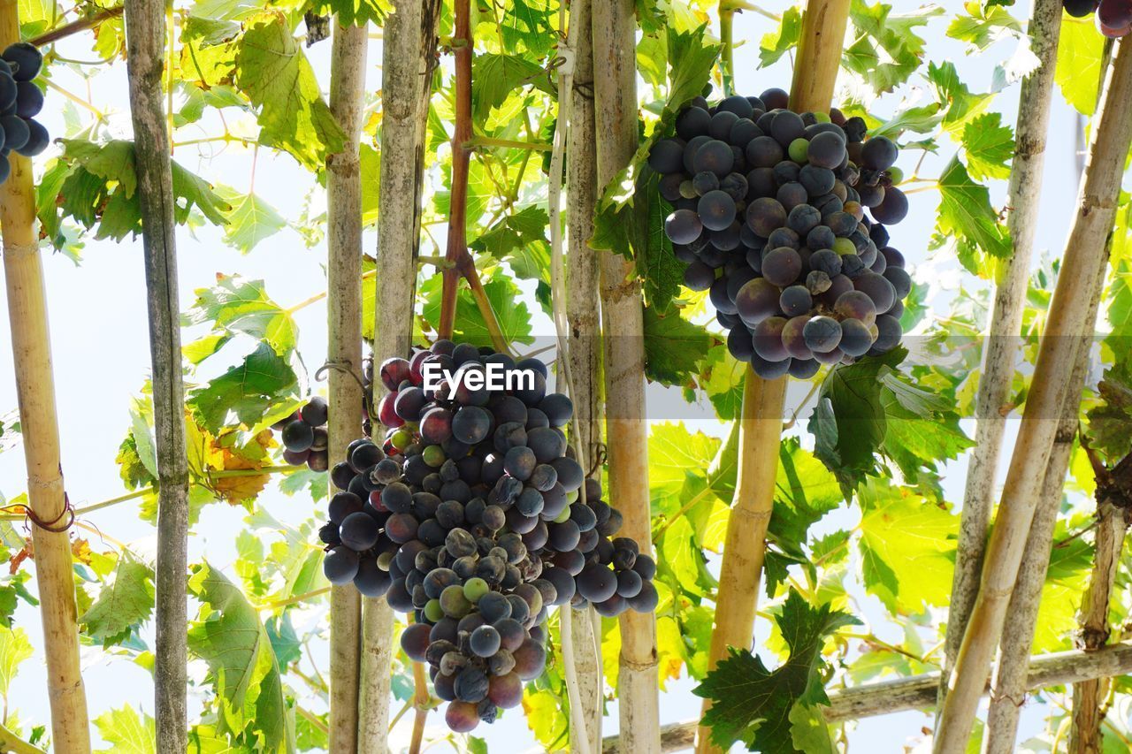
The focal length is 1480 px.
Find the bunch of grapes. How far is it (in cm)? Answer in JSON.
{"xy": [476, 527], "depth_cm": 88.4}
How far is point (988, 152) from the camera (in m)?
1.215
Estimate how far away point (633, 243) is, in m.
0.970
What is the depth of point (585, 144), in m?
1.037
